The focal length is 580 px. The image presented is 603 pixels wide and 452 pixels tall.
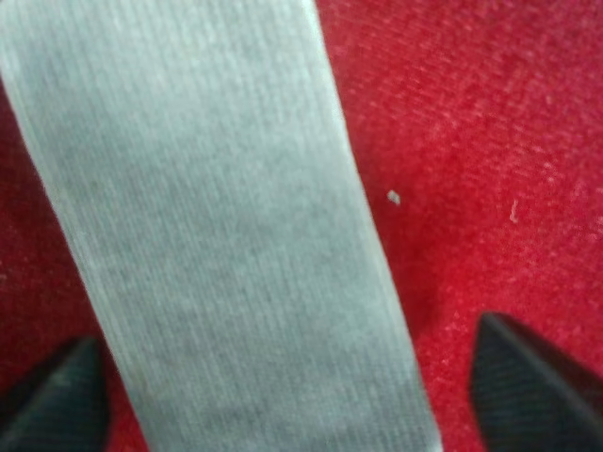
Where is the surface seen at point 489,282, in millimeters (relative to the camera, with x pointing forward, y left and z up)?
(137, -43, -11)

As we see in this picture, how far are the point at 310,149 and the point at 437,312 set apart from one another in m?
0.058

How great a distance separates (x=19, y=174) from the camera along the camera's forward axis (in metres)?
0.116

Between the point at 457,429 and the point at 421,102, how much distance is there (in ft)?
0.258

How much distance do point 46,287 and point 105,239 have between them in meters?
0.035

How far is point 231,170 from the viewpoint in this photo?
0.096m

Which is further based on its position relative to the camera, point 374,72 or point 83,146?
point 374,72

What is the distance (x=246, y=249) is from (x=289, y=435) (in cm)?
3.5

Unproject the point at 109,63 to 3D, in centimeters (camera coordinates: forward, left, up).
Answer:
(9.1, 3.1, 2.7)

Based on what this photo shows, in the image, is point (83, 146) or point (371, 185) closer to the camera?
point (83, 146)

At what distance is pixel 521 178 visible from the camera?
0.439 ft

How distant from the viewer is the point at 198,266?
98mm

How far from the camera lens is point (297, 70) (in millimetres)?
96

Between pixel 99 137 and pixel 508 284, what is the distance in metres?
0.096

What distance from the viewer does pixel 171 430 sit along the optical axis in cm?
10.2

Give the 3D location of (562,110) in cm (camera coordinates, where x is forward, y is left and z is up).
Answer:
(13.3, -5.8, 2.9)

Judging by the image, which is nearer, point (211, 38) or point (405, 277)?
point (211, 38)

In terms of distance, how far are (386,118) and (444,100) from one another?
1.4cm

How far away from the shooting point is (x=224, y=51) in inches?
3.68

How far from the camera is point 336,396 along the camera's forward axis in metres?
0.105

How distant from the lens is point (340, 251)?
102 millimetres
